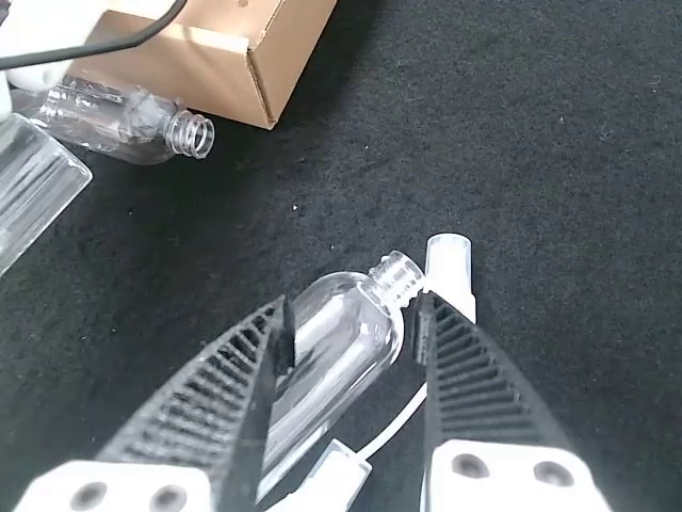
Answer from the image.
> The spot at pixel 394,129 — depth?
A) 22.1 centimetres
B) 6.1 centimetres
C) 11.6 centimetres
A) 22.1 centimetres
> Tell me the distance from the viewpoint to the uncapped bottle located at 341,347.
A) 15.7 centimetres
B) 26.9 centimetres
A) 15.7 centimetres
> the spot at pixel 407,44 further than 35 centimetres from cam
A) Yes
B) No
B) No
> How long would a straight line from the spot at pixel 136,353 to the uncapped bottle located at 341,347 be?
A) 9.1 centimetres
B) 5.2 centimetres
A) 9.1 centimetres
